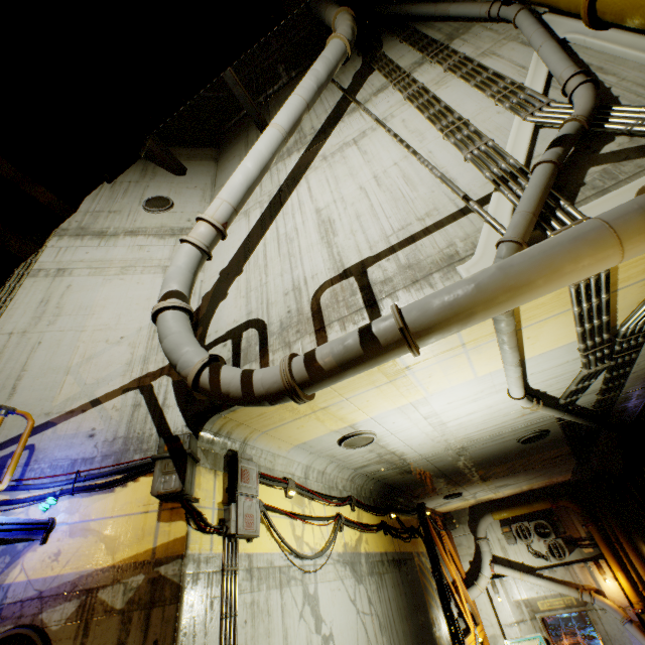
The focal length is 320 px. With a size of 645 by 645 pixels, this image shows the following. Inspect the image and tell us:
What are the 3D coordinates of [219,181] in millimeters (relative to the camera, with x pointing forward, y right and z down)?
(10336, -3311, -4506)

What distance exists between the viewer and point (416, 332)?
341cm

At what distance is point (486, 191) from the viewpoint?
180 inches

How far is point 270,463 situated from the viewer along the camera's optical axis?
6414mm

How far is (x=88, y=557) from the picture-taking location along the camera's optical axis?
4.04 meters

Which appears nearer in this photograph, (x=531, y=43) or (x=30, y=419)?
(x=30, y=419)

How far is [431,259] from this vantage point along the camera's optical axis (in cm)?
444

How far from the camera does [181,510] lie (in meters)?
4.45

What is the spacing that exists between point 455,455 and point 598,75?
869cm

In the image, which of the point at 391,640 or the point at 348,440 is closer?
the point at 348,440

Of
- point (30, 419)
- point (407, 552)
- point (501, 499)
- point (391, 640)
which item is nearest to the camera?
point (30, 419)

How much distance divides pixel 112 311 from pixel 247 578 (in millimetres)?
5456

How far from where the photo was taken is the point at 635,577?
42.0 feet

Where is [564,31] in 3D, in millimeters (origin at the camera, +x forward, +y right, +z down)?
(5352, 4022, -4825)

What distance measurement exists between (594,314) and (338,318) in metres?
3.50

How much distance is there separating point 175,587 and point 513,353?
5.33 metres

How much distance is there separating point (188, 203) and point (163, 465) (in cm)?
768

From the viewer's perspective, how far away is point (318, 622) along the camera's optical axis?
5707 mm

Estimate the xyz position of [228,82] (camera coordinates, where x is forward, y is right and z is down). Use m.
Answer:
(8.88, -2.60, -6.62)

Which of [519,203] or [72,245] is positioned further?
[72,245]

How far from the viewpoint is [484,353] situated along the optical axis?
16.5 feet

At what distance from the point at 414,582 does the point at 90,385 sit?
11.0m

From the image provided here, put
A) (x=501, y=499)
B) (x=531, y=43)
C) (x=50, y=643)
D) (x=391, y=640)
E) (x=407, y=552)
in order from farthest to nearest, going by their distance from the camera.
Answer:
(x=501, y=499) > (x=407, y=552) > (x=391, y=640) > (x=531, y=43) > (x=50, y=643)
